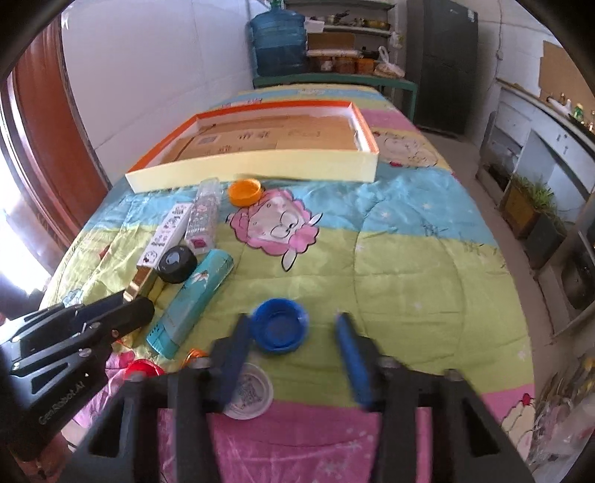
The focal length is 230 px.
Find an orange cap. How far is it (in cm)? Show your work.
Location: (244, 191)
Opposite edges: (229, 197), (262, 187)
Span in the image = sqrt((262 - 229)^2 + (197 - 187)^2) = 34 px
Real span ≈ 3.2 cm
Distance from the camera = focal length * real span / span in the image = 230 * 3.2 / 34 = 21.6 cm
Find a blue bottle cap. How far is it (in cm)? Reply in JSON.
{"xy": [279, 321], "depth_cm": 12.8}
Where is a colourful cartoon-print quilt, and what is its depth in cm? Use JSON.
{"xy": [401, 250], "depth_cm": 15.7}
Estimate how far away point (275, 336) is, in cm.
12.3
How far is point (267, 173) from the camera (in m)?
0.215
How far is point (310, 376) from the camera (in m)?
0.109
